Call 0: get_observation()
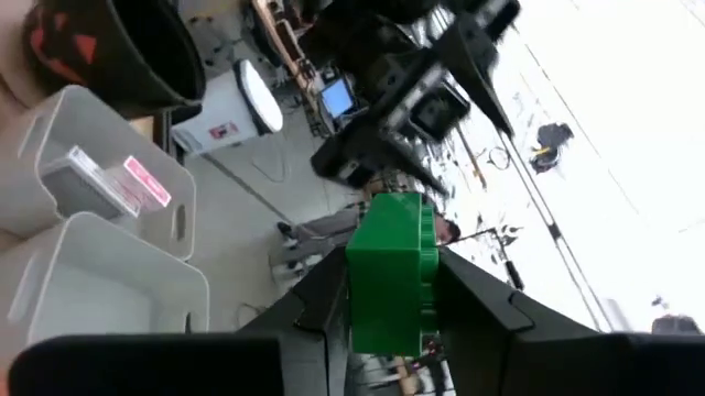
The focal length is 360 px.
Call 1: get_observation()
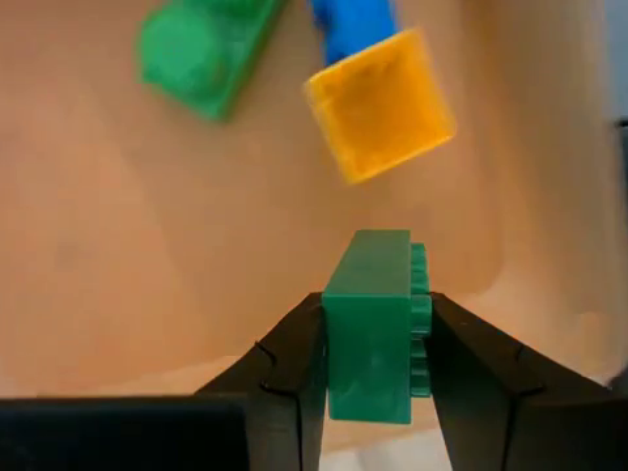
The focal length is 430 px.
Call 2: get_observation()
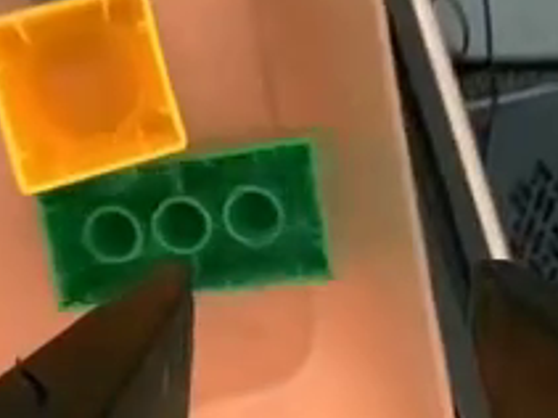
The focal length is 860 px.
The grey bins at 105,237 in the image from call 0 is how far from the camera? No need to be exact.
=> 0.3m
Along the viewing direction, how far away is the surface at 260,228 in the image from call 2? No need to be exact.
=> 0.2m
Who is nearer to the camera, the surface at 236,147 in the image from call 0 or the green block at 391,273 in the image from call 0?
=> the green block at 391,273 in the image from call 0
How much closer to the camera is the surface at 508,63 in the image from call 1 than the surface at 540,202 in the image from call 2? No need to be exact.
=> 0.4m
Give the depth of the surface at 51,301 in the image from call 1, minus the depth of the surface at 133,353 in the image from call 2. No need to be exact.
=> 0.1m
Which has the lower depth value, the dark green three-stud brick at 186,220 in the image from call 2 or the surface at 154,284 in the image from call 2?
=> the surface at 154,284 in the image from call 2
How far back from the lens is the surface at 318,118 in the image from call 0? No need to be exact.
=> 3.0m
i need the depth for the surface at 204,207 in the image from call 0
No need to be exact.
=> 2.3m
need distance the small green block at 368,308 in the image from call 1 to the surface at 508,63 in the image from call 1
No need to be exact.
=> 0.1m
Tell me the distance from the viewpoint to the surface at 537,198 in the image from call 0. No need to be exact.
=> 3.0m
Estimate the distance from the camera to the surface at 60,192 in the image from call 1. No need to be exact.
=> 0.2m
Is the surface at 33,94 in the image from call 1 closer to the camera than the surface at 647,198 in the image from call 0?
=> yes
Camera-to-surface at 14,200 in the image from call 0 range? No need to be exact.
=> 0.3m
